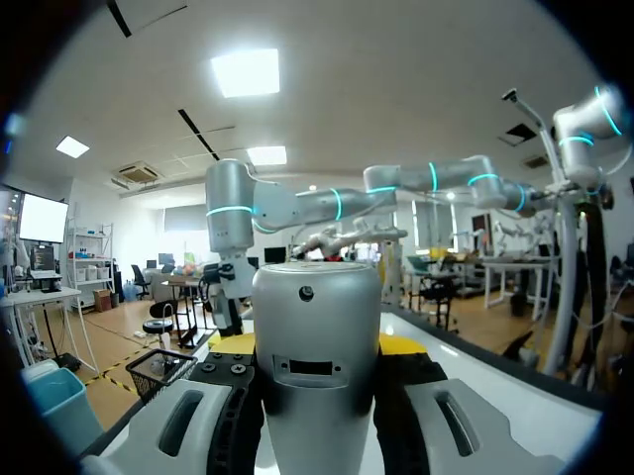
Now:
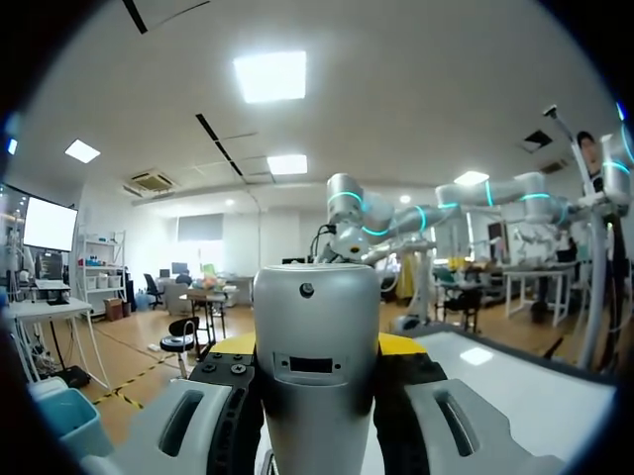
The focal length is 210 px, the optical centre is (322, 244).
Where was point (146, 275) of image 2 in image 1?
[133, 266]
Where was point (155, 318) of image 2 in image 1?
[141, 307]
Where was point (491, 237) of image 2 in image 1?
[475, 228]
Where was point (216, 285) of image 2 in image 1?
[195, 272]
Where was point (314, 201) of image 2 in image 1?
[293, 191]
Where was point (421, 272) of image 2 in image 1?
[393, 260]
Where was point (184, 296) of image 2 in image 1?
[166, 282]
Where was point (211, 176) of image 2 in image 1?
[194, 168]
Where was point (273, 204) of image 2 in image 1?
hidden
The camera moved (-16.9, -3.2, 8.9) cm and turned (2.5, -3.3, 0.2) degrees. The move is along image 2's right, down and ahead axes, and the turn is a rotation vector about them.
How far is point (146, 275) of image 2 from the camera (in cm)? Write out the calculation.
Match in image 1: (133, 266)
Lens distortion: too large to triangulate
Estimated depth ≈ 352.5 cm
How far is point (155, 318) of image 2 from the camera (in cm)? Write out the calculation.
Match in image 1: (141, 307)
Lens distortion: too large to triangulate
Estimated depth ≈ 289.6 cm
